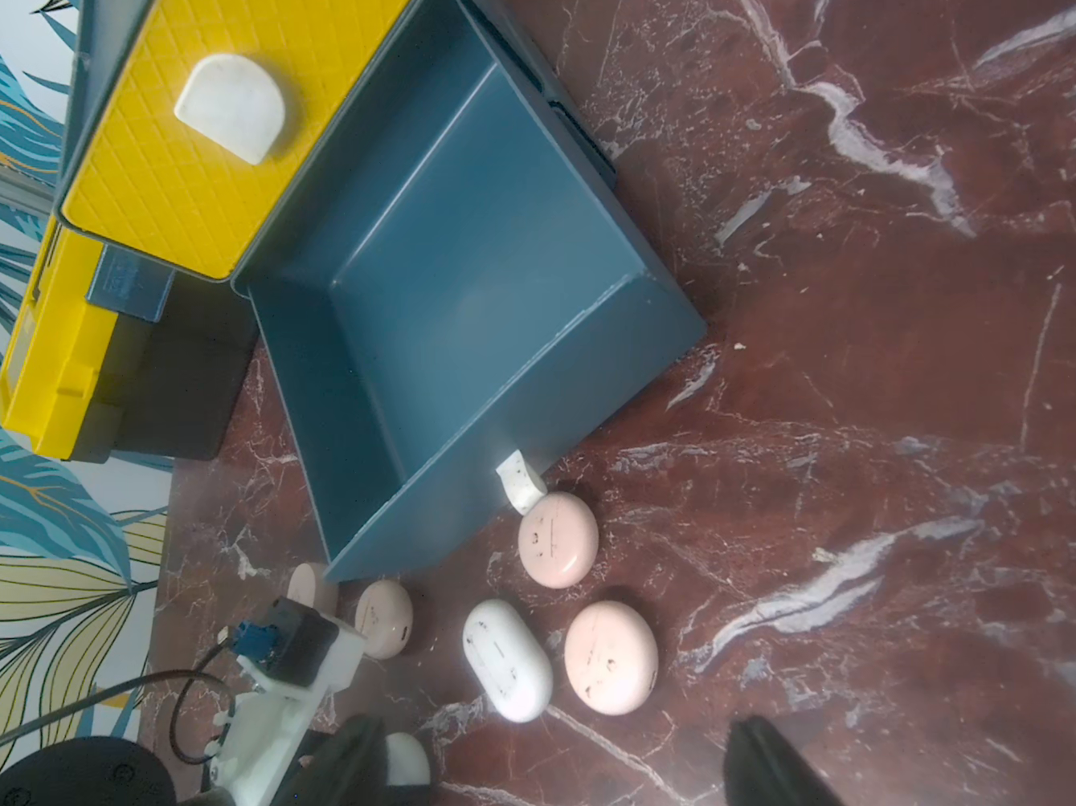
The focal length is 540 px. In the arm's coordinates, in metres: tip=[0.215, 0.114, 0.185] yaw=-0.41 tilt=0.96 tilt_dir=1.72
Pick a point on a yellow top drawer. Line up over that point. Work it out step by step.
Yellow top drawer: pixel (165, 194)
Spot straight below the gripper: (805, 670)
Offset right in the image ≈ -0.206 m
Offset up in the image ≈ 0.192 m
Image right, in the arm's axes = (cos(yaw), sin(yaw)) = (cos(-0.41), sin(-0.41)) = (0.917, -0.399)
Image up, in the arm's axes = (-sin(yaw), cos(yaw)) = (0.399, 0.917)
Move = offset right × image right + offset up × image up = -0.206 × (0.917, -0.399) + 0.192 × (0.399, 0.917) = (-0.112, 0.258) m
Target = tip + move = (0.215, 0.114) + (-0.112, 0.258) = (0.103, 0.372) m
Distance to move = √((-0.112)² + 0.258²) = 0.281 m
Lined up already (within 0.02 m)? 0.281 ≥ 0.02, so no
